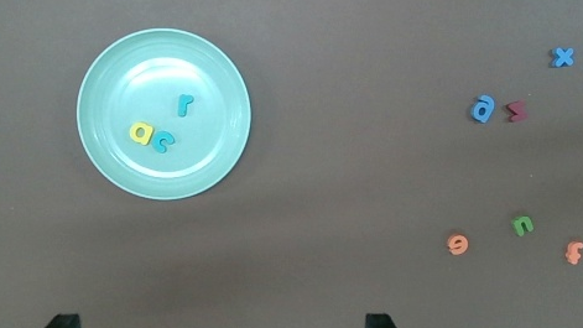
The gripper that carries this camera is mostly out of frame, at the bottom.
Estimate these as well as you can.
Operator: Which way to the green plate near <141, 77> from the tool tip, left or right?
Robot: left
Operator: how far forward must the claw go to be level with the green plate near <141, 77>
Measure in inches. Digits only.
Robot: 16.1
